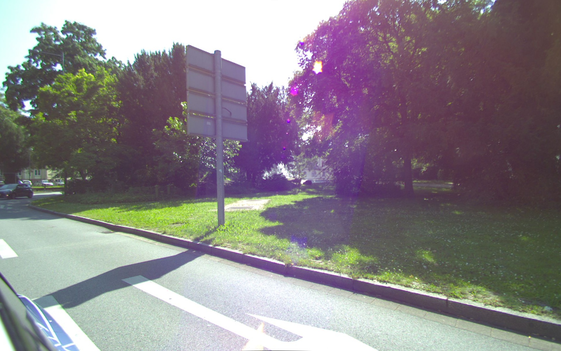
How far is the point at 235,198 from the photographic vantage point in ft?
61.4

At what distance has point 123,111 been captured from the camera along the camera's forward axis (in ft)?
69.0

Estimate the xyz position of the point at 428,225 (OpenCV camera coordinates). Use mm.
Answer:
(3755, 1218, 7194)

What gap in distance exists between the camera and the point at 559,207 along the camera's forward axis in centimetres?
892

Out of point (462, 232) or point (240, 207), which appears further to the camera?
point (240, 207)

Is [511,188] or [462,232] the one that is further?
[511,188]

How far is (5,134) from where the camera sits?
54970 mm

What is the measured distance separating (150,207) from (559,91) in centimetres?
1563

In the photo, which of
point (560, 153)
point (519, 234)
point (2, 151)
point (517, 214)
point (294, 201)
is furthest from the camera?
point (2, 151)

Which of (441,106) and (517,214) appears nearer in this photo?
(517,214)

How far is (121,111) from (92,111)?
1.89 metres

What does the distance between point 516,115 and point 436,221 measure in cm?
399

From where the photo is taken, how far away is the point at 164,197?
17719 millimetres

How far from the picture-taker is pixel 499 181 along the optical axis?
1025cm

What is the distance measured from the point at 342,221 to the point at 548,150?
20.2 feet

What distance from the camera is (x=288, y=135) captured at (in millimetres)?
25913

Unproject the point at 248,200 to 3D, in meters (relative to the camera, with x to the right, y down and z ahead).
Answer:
(-1.60, 1.47, 17.13)

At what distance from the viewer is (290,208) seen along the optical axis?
453 inches

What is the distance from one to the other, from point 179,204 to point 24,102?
26619 millimetres

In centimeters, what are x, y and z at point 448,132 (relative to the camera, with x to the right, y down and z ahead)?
(511, -120, 864)

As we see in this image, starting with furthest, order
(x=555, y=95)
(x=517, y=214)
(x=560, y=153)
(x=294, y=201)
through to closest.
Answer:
1. (x=294, y=201)
2. (x=560, y=153)
3. (x=555, y=95)
4. (x=517, y=214)

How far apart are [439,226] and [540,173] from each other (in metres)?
5.85

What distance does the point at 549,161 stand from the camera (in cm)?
993
